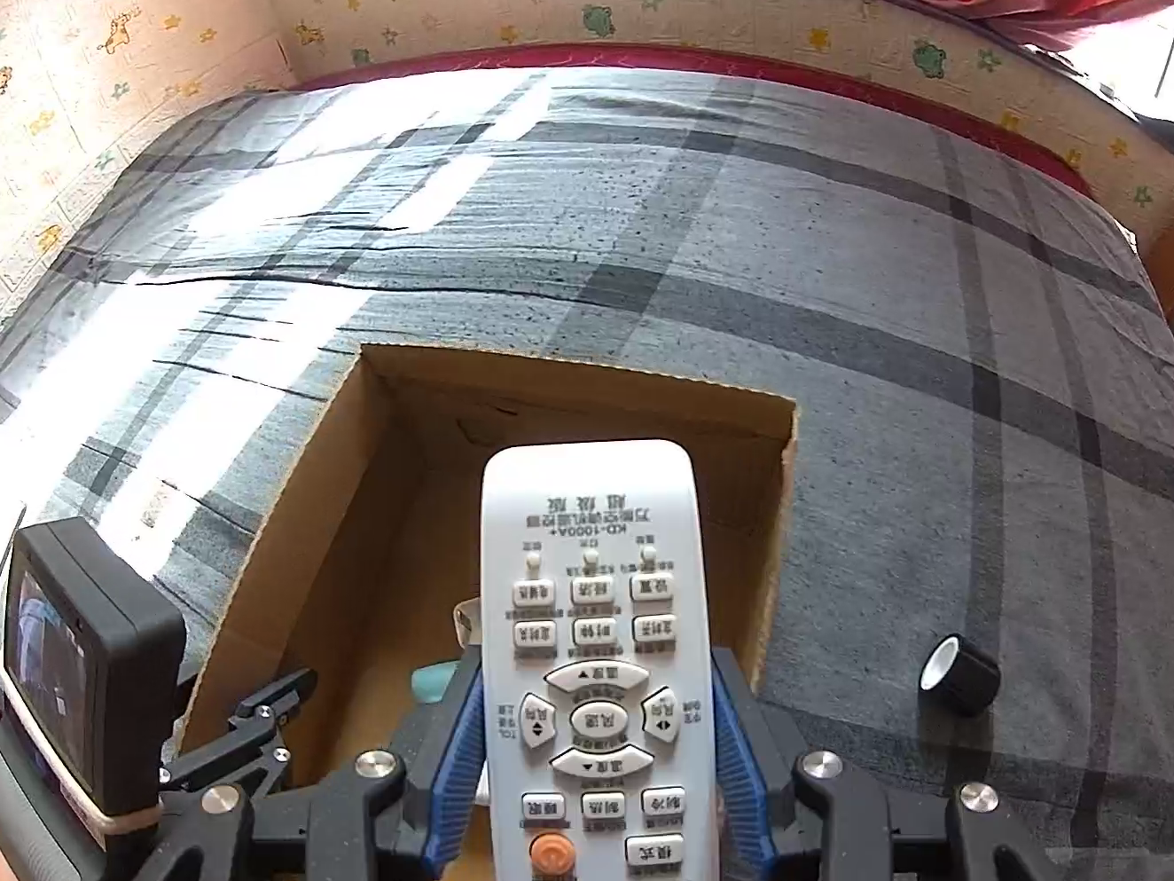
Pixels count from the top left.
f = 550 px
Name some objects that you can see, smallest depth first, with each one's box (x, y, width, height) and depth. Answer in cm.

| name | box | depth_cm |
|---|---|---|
| black tape roll | [920, 634, 80, 83] | 22.9 |
| teal object | [411, 660, 48, 44] | 25.9 |

